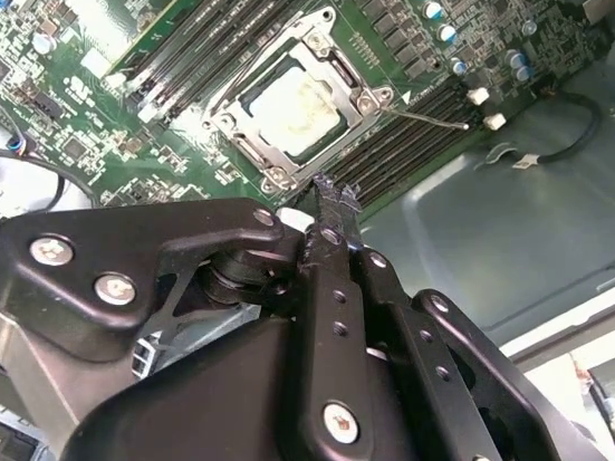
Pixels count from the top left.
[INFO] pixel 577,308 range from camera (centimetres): 15.9
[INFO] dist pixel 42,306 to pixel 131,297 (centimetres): 1.2
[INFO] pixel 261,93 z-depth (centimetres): 25.4
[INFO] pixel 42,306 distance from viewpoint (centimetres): 6.4
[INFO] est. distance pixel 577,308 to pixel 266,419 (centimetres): 13.9
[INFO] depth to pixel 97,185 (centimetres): 28.8
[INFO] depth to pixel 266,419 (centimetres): 6.6
